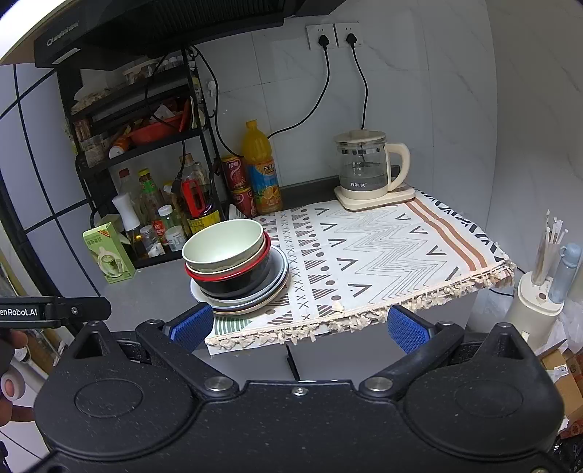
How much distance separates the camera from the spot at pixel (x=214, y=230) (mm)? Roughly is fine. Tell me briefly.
Estimated at 533 mm.

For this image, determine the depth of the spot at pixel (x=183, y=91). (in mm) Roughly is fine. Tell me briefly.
It's 607 mm away.

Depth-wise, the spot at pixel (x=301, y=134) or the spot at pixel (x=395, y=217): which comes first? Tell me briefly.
I'd say the spot at pixel (x=395, y=217).

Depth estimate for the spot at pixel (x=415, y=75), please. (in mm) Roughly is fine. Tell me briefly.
751 mm from the camera.

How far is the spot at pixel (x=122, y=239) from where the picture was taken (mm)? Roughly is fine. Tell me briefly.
It's 703 mm away.

